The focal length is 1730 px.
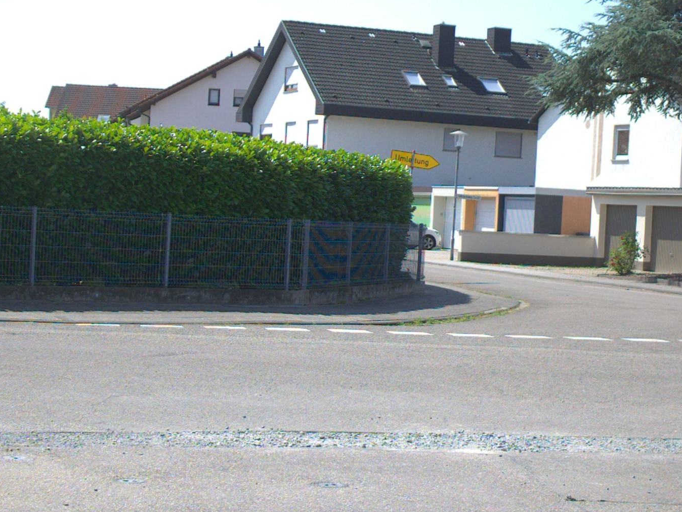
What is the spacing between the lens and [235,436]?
35.9 ft

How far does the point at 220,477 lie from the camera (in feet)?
31.1

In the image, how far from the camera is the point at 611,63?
46.0m

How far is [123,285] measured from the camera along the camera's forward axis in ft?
79.1

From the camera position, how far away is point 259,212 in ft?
84.4

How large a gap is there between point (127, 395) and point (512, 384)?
366cm

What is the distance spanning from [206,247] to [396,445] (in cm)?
1445

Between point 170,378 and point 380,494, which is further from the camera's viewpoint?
point 170,378

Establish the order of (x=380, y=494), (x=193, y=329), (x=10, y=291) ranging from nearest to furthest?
1. (x=380, y=494)
2. (x=193, y=329)
3. (x=10, y=291)

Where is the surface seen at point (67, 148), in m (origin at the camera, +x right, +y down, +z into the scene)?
(-3.74, -1.46, 23.66)

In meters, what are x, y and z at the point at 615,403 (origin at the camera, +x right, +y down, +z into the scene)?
(2.22, 1.19, 14.08)

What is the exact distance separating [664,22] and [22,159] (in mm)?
23940

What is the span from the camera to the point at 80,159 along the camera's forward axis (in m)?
23.7

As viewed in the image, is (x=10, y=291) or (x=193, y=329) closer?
(x=193, y=329)

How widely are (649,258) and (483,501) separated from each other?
132ft

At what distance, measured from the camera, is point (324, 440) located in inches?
439

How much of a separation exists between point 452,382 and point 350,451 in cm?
410

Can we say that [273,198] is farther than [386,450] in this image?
Yes

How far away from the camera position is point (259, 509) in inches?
337

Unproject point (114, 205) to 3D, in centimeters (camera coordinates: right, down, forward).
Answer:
(-317, -70, 2418)

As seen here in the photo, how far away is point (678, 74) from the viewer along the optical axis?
157ft

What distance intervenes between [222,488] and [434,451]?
2.12 meters

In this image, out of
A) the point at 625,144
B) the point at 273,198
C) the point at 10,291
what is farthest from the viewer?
the point at 625,144
